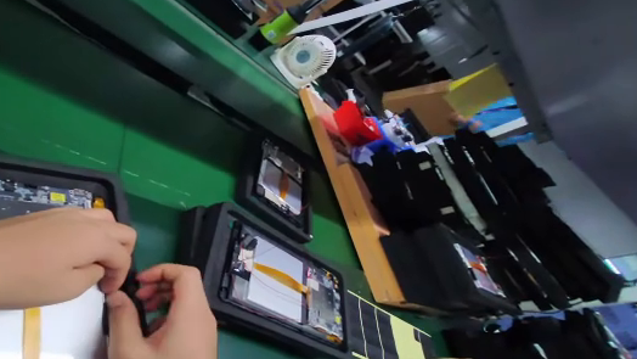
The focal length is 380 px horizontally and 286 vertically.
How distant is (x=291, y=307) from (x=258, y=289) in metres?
0.057

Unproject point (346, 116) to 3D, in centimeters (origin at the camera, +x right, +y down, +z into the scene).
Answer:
(6.3, -22.1, 112.5)

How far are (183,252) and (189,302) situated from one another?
0.131 metres

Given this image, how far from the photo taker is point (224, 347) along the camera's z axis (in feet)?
1.152

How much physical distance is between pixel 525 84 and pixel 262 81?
668 mm

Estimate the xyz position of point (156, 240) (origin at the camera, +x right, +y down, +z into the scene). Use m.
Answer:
(-0.159, 0.081, 0.345)

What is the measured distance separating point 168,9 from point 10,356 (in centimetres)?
81.4

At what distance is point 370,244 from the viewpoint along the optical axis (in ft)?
2.436

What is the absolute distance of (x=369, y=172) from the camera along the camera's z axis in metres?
0.949

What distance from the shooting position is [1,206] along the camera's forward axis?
0.634ft

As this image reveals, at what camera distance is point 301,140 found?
0.903 meters

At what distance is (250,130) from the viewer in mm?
688

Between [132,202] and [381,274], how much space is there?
49.7 centimetres

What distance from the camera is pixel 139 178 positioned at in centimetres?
38.0

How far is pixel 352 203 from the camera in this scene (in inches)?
32.20

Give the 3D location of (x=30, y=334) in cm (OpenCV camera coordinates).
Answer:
(-16.1, 11.7, 16.9)

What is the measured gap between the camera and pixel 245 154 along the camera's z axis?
0.612 m
